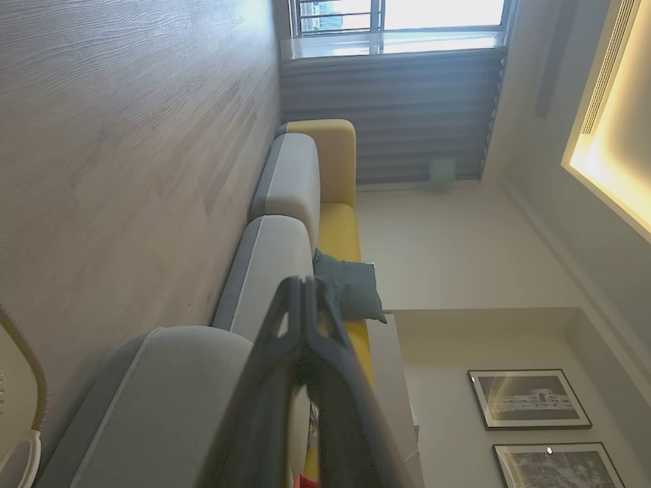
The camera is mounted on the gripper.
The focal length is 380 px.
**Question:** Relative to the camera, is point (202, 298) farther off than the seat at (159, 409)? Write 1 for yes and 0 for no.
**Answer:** 1

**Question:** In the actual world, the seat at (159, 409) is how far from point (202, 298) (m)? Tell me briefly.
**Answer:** 0.76 m

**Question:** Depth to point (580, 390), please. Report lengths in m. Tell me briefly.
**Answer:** 2.26 m or so.

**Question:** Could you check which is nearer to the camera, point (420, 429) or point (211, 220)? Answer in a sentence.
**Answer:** That's point (211, 220).

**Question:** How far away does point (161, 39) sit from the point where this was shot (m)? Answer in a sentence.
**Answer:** The camera is 1.06 m from point (161, 39).

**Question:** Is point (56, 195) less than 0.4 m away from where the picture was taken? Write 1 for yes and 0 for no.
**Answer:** 0

